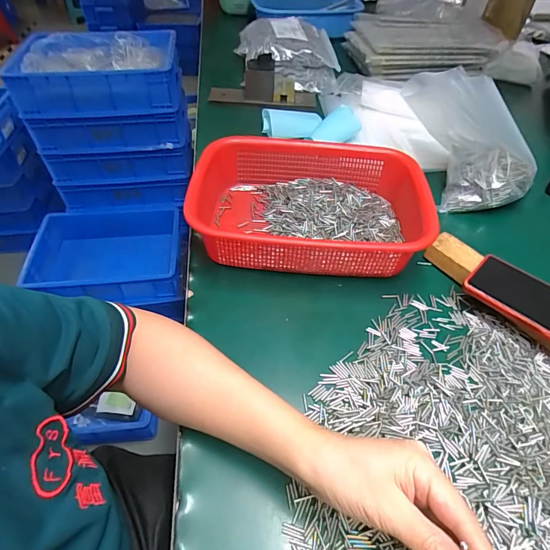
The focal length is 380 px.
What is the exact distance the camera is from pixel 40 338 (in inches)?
10.31

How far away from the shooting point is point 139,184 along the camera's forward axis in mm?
1158

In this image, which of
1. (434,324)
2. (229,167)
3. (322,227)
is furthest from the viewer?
(229,167)

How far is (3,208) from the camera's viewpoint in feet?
4.307

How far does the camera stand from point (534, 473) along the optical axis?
31.9 cm

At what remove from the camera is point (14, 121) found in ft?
4.230

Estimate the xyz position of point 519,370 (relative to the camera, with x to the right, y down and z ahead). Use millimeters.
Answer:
(244, 95, 382)

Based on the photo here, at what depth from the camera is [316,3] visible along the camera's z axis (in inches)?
41.97

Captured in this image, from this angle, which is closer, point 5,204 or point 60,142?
point 60,142

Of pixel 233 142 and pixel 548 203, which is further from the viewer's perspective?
pixel 548 203

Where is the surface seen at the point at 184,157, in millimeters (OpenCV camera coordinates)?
(-265, -345, 1122)

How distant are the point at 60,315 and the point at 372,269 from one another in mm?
322

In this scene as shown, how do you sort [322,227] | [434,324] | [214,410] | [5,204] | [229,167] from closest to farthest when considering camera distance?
[214,410] < [434,324] < [322,227] < [229,167] < [5,204]

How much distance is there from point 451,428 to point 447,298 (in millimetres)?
157

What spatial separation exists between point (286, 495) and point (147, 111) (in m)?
0.990

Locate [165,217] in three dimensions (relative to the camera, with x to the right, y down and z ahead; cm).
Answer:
(-35.5, -18.6, 124.2)

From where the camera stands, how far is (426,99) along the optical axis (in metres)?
0.549

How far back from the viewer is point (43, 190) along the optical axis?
1.371 metres

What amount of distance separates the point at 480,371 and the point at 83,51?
1225 millimetres

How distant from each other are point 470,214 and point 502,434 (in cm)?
33.6

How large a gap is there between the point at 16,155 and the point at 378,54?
1.187 meters

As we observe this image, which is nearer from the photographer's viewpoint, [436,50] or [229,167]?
[229,167]

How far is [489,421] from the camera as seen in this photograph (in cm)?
34.7
